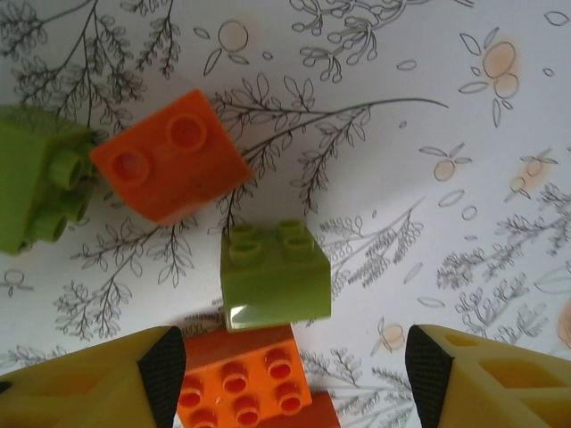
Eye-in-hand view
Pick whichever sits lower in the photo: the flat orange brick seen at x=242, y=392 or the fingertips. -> the flat orange brick seen at x=242, y=392
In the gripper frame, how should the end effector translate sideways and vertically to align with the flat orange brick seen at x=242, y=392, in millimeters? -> 18 millimeters to the left and 36 millimeters down
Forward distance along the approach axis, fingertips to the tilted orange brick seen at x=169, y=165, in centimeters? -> 1.3 centimeters
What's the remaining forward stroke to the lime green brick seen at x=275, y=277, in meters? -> 0.013 meters
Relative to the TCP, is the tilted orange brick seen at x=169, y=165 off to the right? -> no
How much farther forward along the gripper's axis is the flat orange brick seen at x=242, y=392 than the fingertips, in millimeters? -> 11 millimeters
